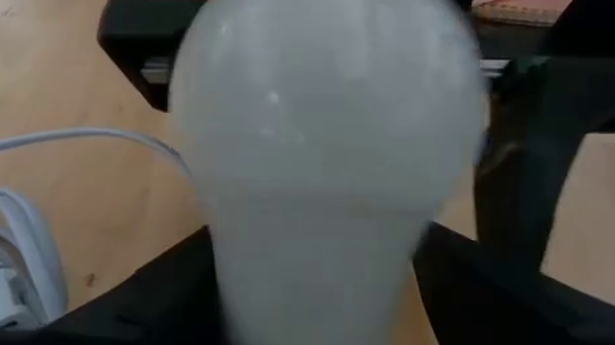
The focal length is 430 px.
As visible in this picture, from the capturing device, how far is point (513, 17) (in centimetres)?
33.2

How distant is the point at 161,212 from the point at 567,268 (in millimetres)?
198

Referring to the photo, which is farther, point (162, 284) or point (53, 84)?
point (53, 84)

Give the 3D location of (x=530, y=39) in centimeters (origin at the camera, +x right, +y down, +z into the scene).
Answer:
(6.7, -4.0, 13.2)

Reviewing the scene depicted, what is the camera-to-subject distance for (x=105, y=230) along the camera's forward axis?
0.20 meters

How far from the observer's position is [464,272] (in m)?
0.08

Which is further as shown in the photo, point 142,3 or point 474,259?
point 142,3

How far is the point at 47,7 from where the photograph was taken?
302mm

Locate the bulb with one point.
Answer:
(334,121)

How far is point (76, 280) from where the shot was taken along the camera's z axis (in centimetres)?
17.8

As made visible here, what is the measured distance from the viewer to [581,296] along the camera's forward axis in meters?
0.07

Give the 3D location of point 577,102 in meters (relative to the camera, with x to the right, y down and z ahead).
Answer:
(0.072, -0.019, 0.119)

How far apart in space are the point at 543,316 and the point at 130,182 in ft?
0.64

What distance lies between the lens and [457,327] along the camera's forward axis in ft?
0.28

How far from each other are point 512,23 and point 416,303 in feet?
0.81

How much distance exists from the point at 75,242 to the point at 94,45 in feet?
0.50

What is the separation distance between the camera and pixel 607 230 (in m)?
0.23
